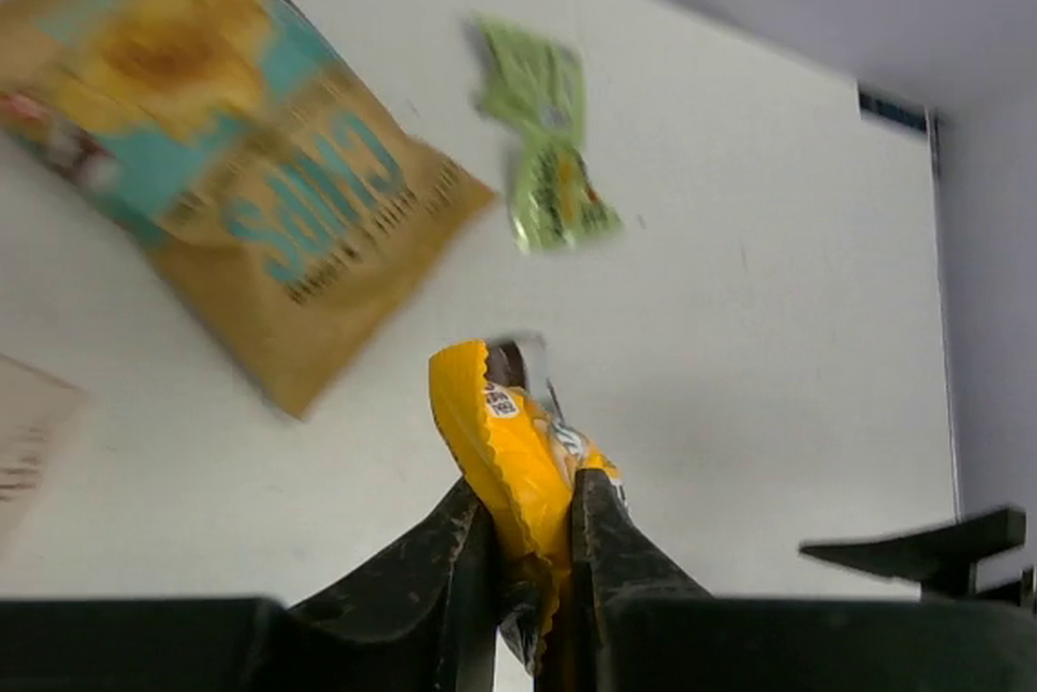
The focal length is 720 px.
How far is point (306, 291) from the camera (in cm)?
42.9
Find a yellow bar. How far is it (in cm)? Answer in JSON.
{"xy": [500, 436], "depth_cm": 11.9}
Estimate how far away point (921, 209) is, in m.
0.765
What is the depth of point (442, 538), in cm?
10.2
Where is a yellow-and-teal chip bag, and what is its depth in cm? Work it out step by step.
Location: (237, 158)
Edge pixels: (127, 231), (318, 32)
Size in the image = √((318 - 127)² + (231 - 32)²) = 276 px
Physical size ≈ 15.7 cm
Depth = focal length × physical size / size in the image = 720 × 15.7 / 276 = 41.0 cm
